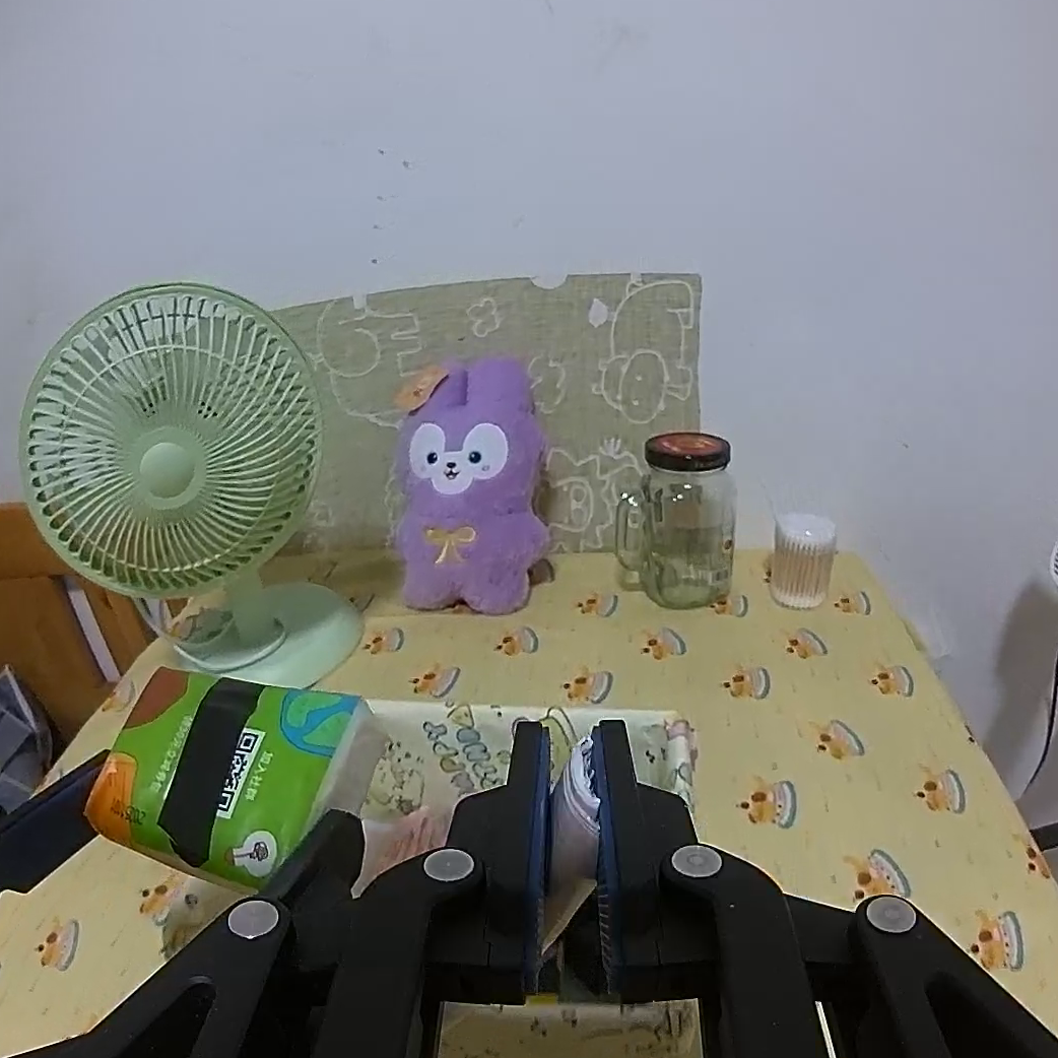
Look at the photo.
Imagine the robot picked up the purple plush toy and placed it at the cartoon-print fabric box at 445,755. Would it have moved the object closer to the camera or farther from the camera?
Closer.

Given a 260 millimetres finger opening, is the purple plush toy narrow enough? (yes/no)
Yes.

With respect to the picture, does the cartoon-print fabric box at 445,755 head down or up to reach the purple plush toy?
Up.

